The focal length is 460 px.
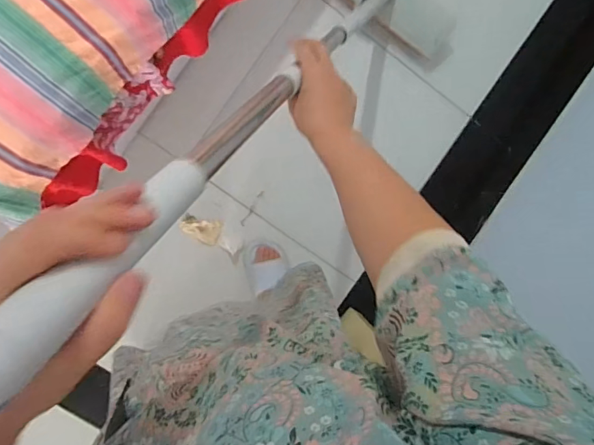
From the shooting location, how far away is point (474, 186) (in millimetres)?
1391

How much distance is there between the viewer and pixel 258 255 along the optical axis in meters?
1.316

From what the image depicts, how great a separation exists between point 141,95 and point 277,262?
1.879ft

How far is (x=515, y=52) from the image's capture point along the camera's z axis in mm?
1394

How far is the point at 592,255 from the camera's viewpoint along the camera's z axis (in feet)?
3.409

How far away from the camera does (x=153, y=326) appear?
1.228m

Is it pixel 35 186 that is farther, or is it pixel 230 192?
pixel 230 192

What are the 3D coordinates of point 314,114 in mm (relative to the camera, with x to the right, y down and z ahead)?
(19, -119, 504)

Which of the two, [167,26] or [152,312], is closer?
[167,26]

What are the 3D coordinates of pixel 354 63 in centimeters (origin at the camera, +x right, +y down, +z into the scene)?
(16.5, -45.2, 129.7)

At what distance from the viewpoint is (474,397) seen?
0.249 m

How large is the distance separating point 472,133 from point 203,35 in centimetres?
83.9

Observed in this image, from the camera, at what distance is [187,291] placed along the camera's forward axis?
127.0 cm

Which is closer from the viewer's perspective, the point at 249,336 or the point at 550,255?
the point at 249,336

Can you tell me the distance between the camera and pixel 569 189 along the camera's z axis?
3.541 ft

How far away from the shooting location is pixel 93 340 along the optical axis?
21.9 centimetres

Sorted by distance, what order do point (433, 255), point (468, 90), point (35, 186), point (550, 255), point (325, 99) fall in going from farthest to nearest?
point (468, 90), point (550, 255), point (35, 186), point (325, 99), point (433, 255)

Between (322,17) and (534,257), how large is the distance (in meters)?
0.907

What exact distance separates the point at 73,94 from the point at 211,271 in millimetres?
626

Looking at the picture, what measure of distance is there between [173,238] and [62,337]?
1.082 m

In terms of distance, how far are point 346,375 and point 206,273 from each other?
3.294 feet

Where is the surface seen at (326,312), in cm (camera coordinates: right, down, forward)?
(4.0, 12.3, 62.4)

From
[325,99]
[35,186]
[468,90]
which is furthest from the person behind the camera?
[468,90]
